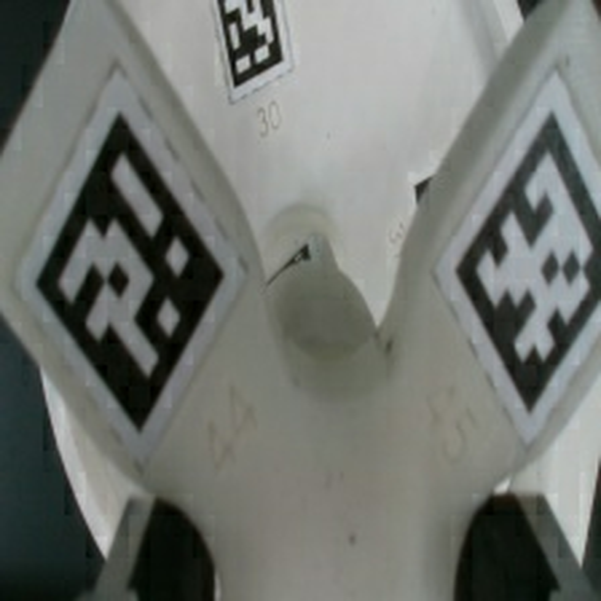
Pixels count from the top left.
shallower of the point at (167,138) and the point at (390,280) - The point at (167,138)
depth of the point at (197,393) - 65 millimetres
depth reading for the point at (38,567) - 192 millimetres
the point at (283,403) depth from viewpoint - 66 millimetres
